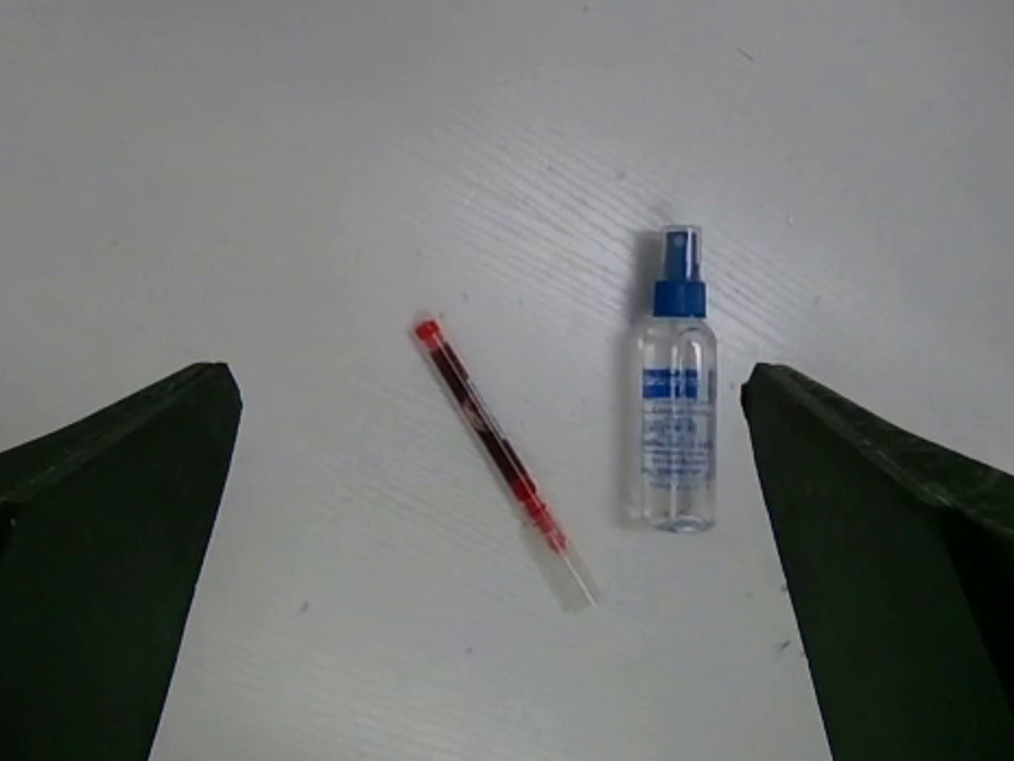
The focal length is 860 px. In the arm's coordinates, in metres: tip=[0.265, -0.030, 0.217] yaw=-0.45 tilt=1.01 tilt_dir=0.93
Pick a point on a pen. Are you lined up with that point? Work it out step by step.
Pen: pixel (505, 455)
Where the gripper would land if lowered vertically: (361, 371)
Error right in the picture ≈ 0.059 m
Error up in the picture ≈ -0.035 m
Picture right, in the arm's axes = (cos(yaw), sin(yaw)) = (cos(-0.45), sin(-0.45)) = (0.900, -0.435)
Picture up, in the arm's axes = (-sin(yaw), cos(yaw)) = (0.435, 0.900)
Move = error right × picture right + error up × picture up = 0.059 × (0.900, -0.435) + (-0.035) × (0.435, 0.900) = (0.038, -0.057) m
Goal = tip + move = (0.265, -0.030) + (0.038, -0.057) = (0.303, -0.087) m
Length of the move = √(0.038² + (-0.057)²) = 0.069 m
Lined up (within 0.02 m)? 0.069 ≥ 0.02, so no
